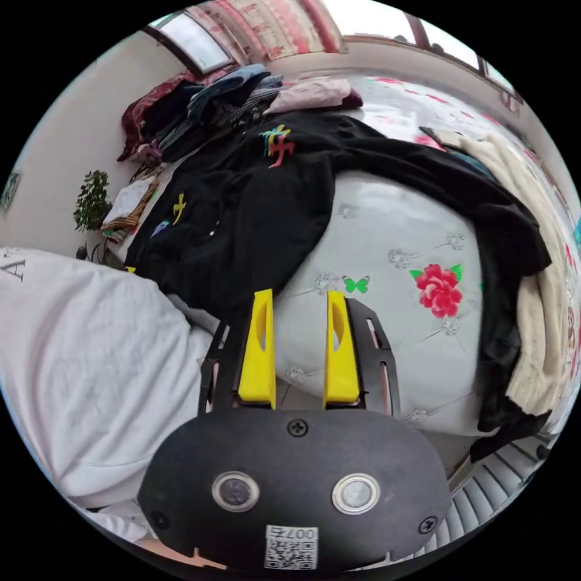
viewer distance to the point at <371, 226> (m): 0.24
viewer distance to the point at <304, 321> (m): 0.23
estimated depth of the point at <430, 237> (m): 0.21
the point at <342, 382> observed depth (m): 0.06
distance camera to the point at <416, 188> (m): 0.23
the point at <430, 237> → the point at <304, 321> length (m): 0.24
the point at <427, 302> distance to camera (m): 0.19
